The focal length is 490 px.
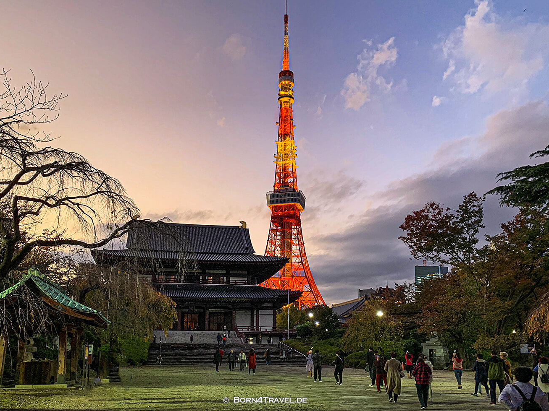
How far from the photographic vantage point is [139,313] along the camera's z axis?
863 inches

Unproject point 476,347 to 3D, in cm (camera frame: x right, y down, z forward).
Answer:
(1112, 785, 2724)

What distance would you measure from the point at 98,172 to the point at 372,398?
33.0ft

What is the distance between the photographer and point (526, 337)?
88.3ft

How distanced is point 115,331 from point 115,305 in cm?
793

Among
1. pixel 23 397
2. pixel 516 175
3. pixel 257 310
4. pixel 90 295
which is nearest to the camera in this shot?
pixel 23 397

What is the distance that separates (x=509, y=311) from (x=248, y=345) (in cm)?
2128

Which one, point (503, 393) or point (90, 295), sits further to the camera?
point (90, 295)

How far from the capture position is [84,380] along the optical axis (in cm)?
1683

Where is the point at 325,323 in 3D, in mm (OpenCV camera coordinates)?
(5282, 12305, 51274)

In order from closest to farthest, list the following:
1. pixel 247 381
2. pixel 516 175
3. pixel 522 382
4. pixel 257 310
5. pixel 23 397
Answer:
pixel 522 382, pixel 23 397, pixel 516 175, pixel 247 381, pixel 257 310

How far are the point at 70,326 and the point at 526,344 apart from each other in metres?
30.5

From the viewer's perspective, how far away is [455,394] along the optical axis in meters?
15.4

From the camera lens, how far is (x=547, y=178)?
15024 millimetres

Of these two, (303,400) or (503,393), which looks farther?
(303,400)

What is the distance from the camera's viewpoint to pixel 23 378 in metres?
15.1

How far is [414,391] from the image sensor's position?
1698cm

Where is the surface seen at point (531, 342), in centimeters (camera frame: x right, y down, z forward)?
(1963, 1046, 3778)

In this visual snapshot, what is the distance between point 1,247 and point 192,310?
42.3 metres

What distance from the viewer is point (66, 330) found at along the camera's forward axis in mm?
15983

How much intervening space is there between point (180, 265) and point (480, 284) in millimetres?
25553

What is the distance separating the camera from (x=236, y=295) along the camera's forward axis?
49.3m

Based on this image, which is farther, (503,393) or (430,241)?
(430,241)
